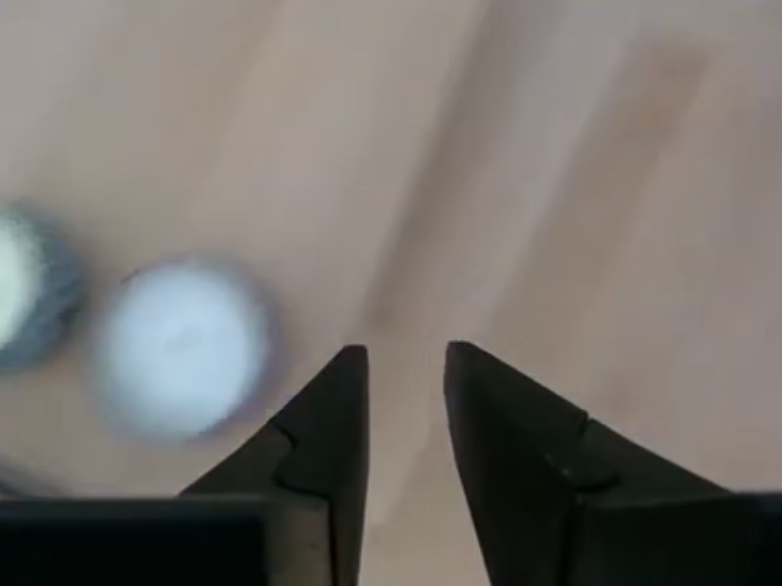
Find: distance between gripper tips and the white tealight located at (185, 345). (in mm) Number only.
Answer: 103
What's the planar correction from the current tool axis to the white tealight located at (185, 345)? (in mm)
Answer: left: 61, down: 36
